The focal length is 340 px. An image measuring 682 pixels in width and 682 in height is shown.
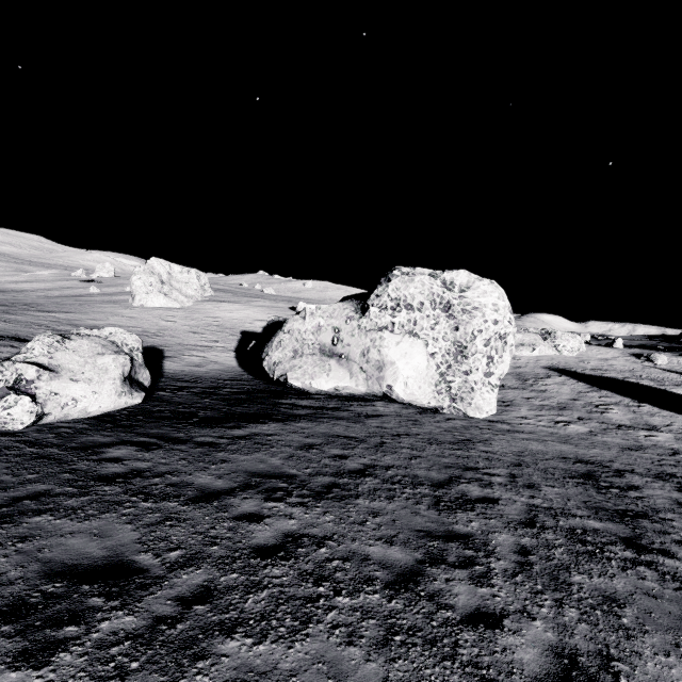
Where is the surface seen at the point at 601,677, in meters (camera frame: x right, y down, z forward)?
(3.17, 4.09, 4.14)

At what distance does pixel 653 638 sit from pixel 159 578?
277 inches

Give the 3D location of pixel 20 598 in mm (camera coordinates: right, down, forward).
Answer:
(-3841, 3087, 4090)

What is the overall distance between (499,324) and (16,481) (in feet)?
55.7

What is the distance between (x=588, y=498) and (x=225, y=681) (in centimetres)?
1004

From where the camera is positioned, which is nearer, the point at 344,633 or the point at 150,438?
the point at 344,633

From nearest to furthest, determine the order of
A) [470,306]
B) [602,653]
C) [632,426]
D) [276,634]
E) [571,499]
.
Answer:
[276,634], [602,653], [571,499], [470,306], [632,426]

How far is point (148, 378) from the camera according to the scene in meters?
14.7

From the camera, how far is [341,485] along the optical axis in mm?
8352

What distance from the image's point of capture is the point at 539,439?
14648 mm

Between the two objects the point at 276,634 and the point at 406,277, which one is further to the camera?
the point at 406,277

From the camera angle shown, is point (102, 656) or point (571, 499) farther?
point (571, 499)

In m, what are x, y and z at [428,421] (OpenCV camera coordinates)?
(4.05, 3.71, 15.73)

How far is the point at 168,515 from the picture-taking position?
6.20m

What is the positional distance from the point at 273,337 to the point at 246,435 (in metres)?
11.3

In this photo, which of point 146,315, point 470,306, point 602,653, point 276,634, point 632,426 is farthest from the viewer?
point 146,315

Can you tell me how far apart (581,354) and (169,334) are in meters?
45.0

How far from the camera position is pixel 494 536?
6.95 m

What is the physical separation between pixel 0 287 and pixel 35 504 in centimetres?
9563

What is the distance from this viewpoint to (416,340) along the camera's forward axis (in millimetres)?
16281

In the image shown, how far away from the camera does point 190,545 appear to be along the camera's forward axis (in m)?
5.47

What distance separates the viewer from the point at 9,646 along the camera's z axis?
353 cm

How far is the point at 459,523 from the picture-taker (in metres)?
7.26
